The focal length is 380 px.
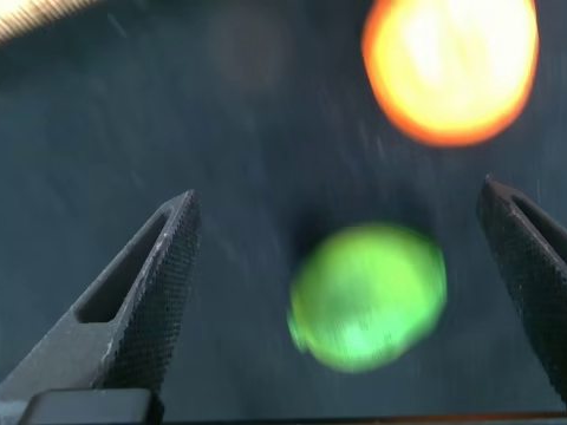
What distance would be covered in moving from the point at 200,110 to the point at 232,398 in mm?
177

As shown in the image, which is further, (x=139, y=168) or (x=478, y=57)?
(x=139, y=168)

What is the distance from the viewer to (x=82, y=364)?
0.223ft

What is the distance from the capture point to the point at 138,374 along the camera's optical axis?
0.260 ft

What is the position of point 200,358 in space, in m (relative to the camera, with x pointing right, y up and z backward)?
(-0.051, -0.090, -0.239)

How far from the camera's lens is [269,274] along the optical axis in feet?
0.741

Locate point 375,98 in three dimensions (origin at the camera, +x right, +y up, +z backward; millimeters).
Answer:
(49, 61, -202)

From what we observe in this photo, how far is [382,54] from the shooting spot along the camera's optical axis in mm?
163

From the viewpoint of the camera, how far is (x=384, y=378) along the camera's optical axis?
23.7 centimetres

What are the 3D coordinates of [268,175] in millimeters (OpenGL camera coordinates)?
(-8, 20, -211)

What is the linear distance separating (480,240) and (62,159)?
0.239 m

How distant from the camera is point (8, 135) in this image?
0.206 m

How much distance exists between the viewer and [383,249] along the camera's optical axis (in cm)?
17.4

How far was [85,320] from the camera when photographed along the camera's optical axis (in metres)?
0.078

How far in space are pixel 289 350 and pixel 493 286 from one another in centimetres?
13.2

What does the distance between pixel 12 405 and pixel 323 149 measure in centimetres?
17.2

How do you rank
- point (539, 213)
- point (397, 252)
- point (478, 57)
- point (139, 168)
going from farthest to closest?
point (139, 168) > point (397, 252) > point (478, 57) > point (539, 213)

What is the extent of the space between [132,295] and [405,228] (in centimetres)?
17.1

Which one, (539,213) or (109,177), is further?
(109,177)

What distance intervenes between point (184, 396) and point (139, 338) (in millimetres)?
190

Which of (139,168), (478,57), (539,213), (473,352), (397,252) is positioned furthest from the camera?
(473,352)

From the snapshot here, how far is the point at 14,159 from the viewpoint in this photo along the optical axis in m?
0.209
